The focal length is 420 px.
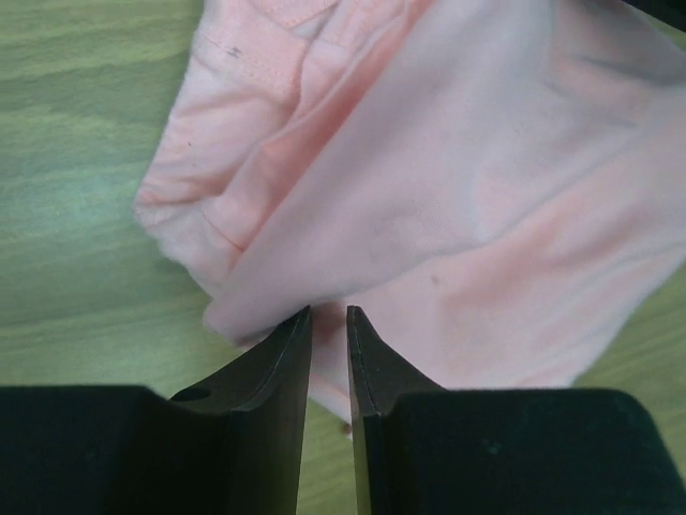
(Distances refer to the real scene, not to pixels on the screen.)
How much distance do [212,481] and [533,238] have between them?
18.7 cm

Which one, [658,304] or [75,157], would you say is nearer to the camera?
[75,157]

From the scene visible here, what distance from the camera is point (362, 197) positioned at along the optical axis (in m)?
0.164

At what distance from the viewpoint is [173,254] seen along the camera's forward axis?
0.558ft

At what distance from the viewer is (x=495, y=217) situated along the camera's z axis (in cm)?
19.0

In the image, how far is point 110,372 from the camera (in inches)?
7.18

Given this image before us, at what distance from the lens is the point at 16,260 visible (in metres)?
0.165

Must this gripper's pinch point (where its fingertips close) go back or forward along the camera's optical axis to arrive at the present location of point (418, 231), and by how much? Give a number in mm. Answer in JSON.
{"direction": "forward", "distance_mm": 26}

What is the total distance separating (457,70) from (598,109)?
8.0 centimetres

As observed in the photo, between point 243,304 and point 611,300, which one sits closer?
point 243,304

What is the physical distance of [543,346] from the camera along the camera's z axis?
0.207 meters

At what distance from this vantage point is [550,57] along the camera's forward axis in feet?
0.611

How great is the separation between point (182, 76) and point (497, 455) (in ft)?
0.583

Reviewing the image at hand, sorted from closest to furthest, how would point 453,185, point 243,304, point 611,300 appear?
point 243,304 < point 453,185 < point 611,300

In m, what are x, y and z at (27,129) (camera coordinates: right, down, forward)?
(-0.120, -0.050, 0.157)

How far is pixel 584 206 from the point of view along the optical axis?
0.204 m

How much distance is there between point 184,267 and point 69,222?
0.156ft

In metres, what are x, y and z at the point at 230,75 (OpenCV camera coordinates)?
(-0.045, -0.073, 0.162)

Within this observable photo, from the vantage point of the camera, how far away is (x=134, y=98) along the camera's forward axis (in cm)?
16.3

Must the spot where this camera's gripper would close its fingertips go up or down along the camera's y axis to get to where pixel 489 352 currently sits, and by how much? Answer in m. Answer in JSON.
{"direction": "down", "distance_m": 0.024}

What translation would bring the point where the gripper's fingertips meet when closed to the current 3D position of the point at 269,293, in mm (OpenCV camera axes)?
(-21, -8, 2)

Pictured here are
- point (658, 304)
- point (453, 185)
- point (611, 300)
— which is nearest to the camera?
point (453, 185)

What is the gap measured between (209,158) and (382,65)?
7.9 centimetres

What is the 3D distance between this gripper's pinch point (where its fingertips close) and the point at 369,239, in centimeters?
3.7

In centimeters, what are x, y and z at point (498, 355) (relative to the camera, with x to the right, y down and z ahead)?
(7.4, 4.5, 20.3)

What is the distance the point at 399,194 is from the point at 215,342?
10.5cm

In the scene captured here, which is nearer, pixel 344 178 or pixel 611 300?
pixel 344 178
